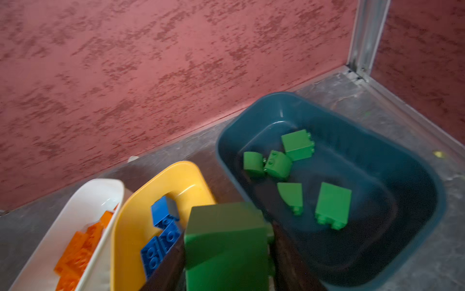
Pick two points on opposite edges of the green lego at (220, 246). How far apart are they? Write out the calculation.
Real size ≈ 3.8 cm
Edge pixels: (184, 247), (269, 246)
Size in the image = √((269 - 184)² + (247 - 246)²) = 85 px
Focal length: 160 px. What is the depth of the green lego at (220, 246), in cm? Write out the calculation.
Distance = focal length · real size / size in the image = 160 · 3.8 / 85 = 7.2 cm
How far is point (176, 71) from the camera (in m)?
0.33
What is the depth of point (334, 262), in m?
0.19
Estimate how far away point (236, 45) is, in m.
0.31
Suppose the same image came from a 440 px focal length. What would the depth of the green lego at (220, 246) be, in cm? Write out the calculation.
Distance = focal length · real size / size in the image = 440 · 3.8 / 85 = 19.7 cm
